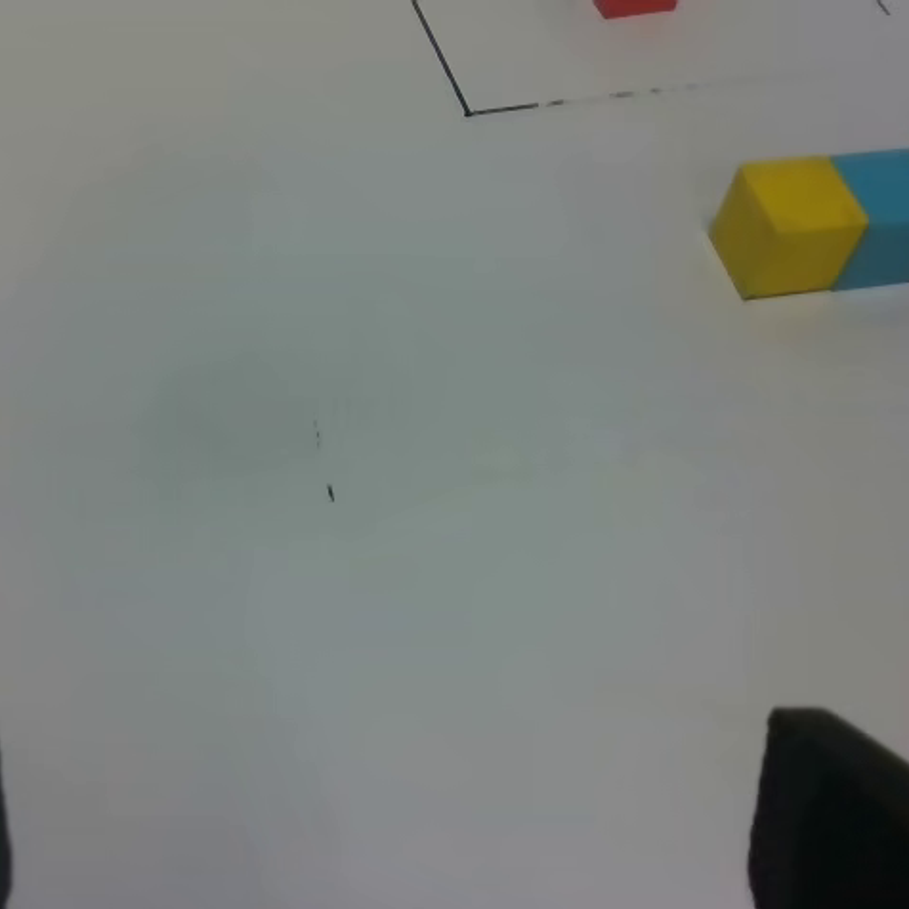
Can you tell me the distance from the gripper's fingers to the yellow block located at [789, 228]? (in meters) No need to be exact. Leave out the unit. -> 0.38
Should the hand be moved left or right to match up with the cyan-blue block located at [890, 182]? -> right
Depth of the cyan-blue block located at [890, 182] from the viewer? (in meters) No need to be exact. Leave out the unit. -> 0.46
